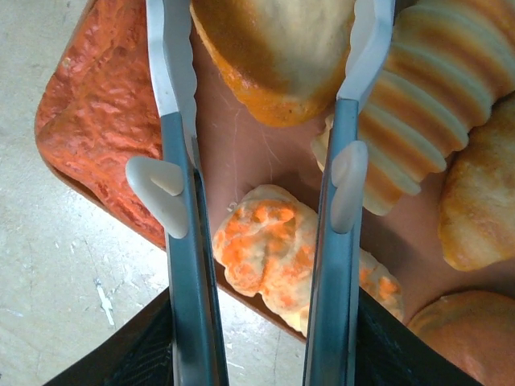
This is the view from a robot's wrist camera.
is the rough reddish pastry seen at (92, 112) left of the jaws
yes

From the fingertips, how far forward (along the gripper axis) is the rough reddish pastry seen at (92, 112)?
Around 3.3 in to go.

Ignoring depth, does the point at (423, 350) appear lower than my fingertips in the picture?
Yes.

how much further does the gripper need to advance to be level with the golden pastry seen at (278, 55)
About 2.7 in, forward only.

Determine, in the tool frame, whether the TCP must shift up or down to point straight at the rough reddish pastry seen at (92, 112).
Go up.

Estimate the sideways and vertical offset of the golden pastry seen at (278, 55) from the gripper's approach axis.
Move the gripper 0.2 in right and 2.5 in up.

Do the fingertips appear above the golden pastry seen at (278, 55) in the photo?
No.

